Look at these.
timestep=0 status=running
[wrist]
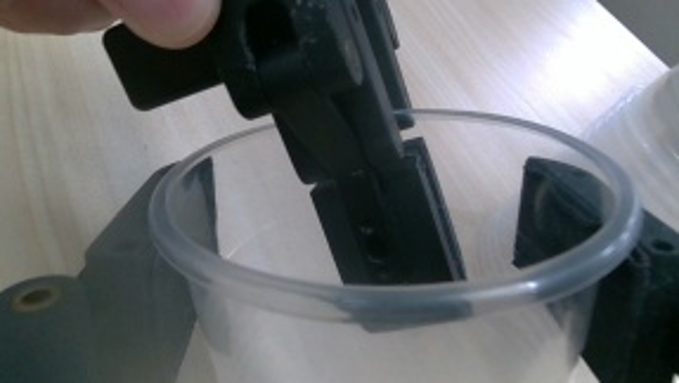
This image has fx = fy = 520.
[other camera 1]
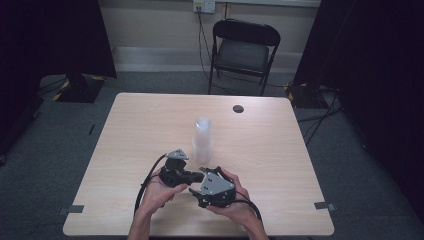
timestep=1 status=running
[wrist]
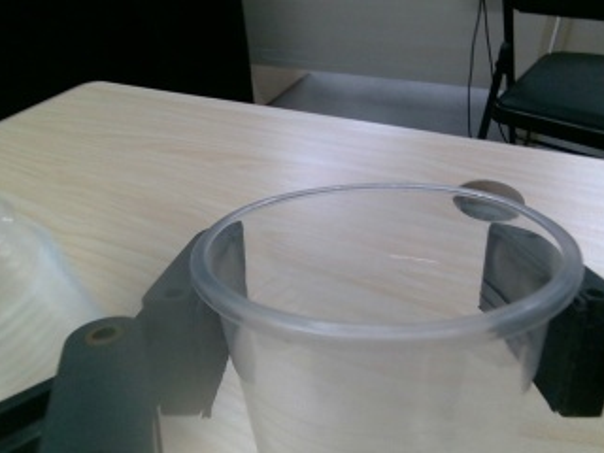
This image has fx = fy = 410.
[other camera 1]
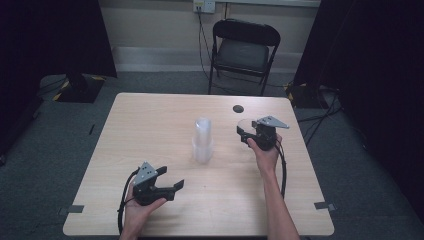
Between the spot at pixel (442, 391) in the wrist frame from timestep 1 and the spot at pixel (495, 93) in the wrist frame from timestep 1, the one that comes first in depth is the spot at pixel (442, 391) in the wrist frame from timestep 1.
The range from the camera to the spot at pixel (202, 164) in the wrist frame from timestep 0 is 10.0 cm.
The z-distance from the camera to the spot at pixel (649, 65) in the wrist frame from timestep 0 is 46.0 cm.
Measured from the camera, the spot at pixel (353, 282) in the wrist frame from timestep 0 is 11.3 cm away.
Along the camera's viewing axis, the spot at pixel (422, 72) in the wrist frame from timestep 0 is 31.1 cm out.
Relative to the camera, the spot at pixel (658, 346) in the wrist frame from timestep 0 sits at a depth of 7.7 cm.
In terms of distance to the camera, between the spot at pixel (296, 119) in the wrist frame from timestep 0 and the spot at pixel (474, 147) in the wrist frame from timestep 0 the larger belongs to the spot at pixel (474, 147) in the wrist frame from timestep 0.
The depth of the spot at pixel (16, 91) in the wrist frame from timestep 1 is 83.8 cm.
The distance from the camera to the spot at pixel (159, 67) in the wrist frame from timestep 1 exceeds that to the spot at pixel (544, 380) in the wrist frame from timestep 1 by 103.0 cm.
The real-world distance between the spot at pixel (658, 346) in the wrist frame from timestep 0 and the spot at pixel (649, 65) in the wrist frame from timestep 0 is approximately 46.8 cm.
